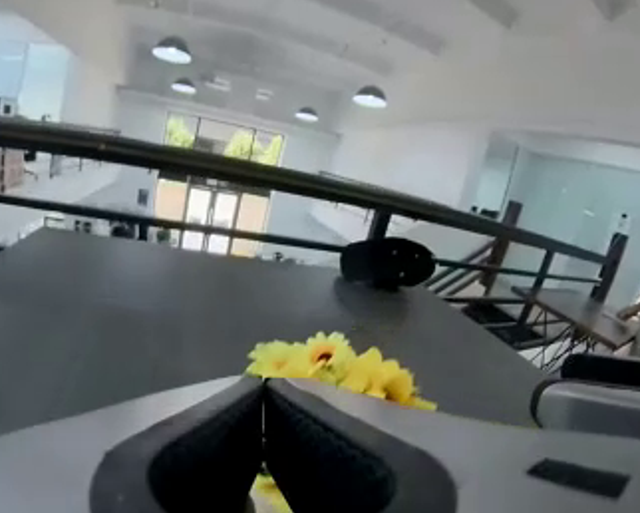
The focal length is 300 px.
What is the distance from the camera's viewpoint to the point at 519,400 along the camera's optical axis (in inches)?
20.71

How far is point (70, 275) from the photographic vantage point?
1.564ft

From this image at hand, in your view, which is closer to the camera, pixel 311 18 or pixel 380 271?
pixel 380 271

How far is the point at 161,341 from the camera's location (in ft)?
1.407

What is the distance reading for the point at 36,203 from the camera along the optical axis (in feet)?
2.162

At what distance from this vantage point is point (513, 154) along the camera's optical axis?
498.8 centimetres

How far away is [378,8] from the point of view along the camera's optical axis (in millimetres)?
3746

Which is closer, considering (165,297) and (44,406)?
(44,406)

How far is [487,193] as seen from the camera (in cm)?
510.6

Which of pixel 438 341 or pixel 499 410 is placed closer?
pixel 499 410

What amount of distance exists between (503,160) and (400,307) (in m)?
5.538

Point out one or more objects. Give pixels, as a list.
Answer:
- flowers (336, 366)

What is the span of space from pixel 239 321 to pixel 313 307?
19.9cm

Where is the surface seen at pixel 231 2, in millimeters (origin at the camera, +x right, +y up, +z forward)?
(-1249, 4035, 3662)

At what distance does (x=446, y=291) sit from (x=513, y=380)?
338.4 cm

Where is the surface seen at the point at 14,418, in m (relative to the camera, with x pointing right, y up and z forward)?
(-0.315, -0.188, 0.203)

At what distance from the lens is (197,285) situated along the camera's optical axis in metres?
0.635

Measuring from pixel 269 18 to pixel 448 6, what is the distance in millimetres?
2825
